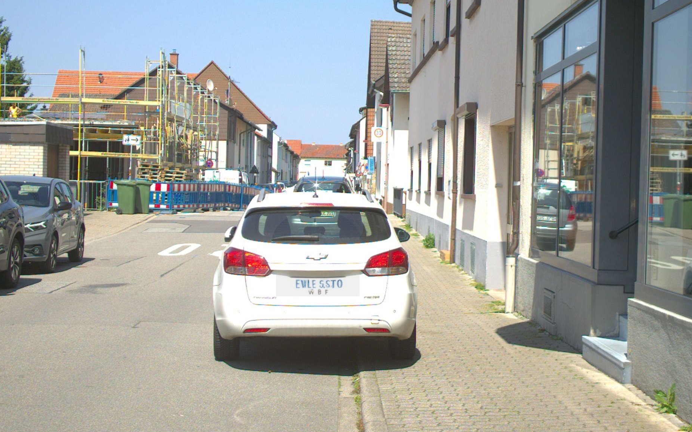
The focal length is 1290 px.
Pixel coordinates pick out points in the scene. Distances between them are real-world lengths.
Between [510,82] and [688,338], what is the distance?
1008 cm

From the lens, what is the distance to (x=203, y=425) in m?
8.60

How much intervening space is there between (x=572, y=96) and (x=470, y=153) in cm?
1027

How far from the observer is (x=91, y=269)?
2128 centimetres

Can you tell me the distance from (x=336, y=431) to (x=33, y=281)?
11.4 meters

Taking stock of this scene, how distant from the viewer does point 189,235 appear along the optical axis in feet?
107

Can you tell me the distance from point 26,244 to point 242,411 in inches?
373

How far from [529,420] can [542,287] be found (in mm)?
5971

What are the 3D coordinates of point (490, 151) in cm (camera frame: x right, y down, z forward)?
(227, -101, 2015)

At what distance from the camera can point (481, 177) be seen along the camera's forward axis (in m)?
22.1

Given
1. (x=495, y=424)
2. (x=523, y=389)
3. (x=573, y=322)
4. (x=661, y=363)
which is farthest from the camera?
(x=573, y=322)

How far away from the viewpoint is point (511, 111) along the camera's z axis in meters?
17.8

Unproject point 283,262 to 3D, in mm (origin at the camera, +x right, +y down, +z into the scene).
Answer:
(-515, 377, 10553)

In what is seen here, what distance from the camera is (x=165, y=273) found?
20.7 meters

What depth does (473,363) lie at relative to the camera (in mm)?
11421

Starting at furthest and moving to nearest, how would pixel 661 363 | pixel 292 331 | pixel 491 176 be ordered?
1. pixel 491 176
2. pixel 292 331
3. pixel 661 363

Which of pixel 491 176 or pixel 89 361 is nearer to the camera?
pixel 89 361

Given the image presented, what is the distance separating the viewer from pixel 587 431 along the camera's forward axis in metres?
8.11

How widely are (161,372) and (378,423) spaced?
2592 millimetres

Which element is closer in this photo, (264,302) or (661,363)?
(661,363)

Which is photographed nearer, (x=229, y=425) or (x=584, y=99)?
(x=229, y=425)

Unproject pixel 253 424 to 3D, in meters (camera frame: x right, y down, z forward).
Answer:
(-0.61, 1.37, 8.50)

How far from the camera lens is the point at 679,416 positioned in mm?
8289
